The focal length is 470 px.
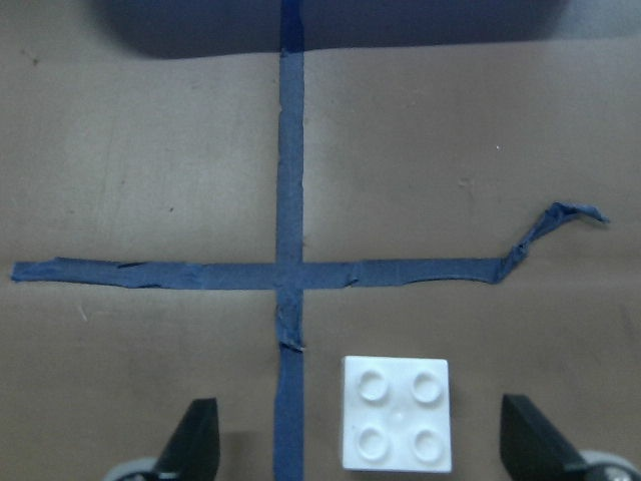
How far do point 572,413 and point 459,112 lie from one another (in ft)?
0.392

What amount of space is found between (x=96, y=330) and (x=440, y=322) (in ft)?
0.403

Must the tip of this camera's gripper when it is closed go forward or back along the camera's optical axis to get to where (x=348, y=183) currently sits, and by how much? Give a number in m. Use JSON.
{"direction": "forward", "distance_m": 0.022}

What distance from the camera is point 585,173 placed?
0.183 meters

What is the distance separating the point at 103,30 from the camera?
8.01 inches

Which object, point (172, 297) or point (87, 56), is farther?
point (87, 56)

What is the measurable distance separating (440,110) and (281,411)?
0.132 meters

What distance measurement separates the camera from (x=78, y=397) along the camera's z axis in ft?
0.524

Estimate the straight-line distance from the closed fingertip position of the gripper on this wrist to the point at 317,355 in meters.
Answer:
0.022

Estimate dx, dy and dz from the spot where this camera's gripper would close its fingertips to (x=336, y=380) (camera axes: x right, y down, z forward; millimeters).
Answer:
(-7, -9, 1)

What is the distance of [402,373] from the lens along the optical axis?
14.5cm

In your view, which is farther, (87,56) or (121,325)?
(87,56)

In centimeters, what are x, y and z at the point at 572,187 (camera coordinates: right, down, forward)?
(9.7, -2.1, 18.1)

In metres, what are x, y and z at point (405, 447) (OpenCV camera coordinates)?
(0.025, 0.062, 0.139)

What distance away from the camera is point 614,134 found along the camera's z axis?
188mm

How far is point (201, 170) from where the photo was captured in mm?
184

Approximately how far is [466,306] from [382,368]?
1.74 inches

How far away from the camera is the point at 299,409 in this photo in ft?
0.521

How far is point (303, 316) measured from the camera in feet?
0.550

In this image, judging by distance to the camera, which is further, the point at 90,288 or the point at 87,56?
the point at 87,56

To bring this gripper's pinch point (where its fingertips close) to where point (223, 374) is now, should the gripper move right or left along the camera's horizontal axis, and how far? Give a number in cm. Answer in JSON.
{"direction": "left", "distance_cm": 4.6}

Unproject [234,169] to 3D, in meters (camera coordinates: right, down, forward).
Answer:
(-0.035, -0.028, 0.184)

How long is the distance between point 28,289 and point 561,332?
19.4cm

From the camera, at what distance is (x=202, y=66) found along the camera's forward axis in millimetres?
198

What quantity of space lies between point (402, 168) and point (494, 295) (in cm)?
5.9
